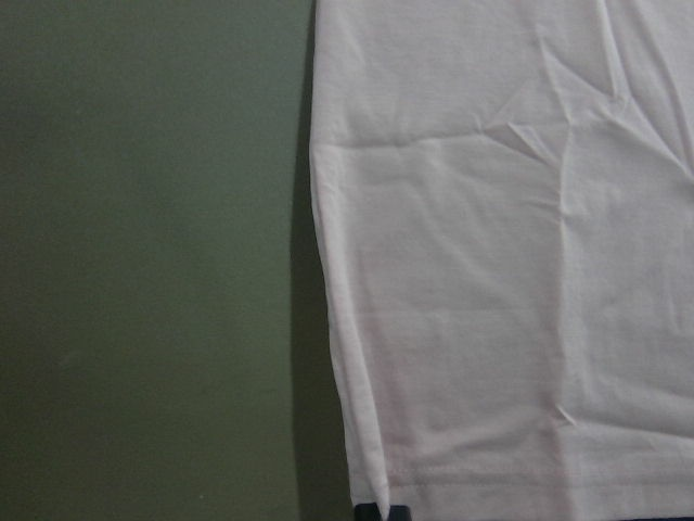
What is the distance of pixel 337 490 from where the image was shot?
17.1 centimetres

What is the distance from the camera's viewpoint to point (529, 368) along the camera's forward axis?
7.53 inches

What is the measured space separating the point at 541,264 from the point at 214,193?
126 mm

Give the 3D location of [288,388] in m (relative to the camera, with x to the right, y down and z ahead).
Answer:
(-0.020, 0.042, 0.171)

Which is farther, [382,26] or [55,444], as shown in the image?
[382,26]

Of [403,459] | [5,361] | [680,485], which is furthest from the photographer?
[680,485]

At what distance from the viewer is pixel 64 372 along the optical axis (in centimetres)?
15.5

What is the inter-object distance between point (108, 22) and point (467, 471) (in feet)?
0.653

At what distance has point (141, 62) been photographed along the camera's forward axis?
6.66 inches

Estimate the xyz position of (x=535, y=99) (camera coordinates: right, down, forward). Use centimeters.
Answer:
(7.5, -6.6, 20.2)

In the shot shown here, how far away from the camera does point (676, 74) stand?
0.221 metres

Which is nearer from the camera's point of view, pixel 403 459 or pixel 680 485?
pixel 403 459

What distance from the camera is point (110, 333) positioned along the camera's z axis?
159mm

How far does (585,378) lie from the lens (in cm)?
19.5

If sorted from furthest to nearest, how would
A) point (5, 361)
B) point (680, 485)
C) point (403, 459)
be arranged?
1. point (680, 485)
2. point (403, 459)
3. point (5, 361)

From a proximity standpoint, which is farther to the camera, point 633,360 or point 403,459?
point 633,360

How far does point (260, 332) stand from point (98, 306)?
0.052 m

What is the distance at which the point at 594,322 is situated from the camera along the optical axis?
0.652 ft

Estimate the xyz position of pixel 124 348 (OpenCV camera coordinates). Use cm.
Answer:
(-7.1, 2.7, 16.0)

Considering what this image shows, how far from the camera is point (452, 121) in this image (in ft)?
0.635

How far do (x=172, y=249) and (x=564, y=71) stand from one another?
169 mm

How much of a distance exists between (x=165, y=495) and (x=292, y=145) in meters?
0.122

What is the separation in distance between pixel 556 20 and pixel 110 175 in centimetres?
18.4
